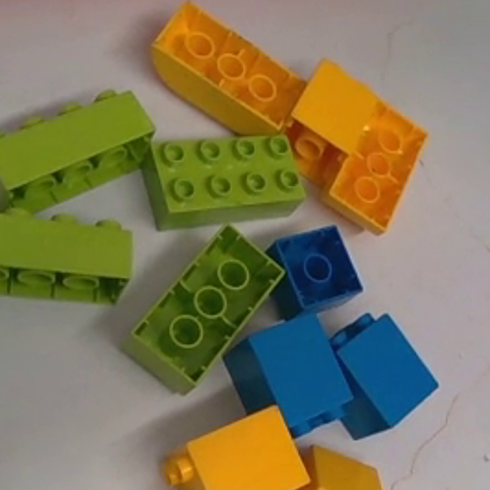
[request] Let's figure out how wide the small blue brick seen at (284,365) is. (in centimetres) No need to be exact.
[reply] Maybe 4 cm.
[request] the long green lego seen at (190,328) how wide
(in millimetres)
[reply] The long green lego seen at (190,328): about 32 mm.
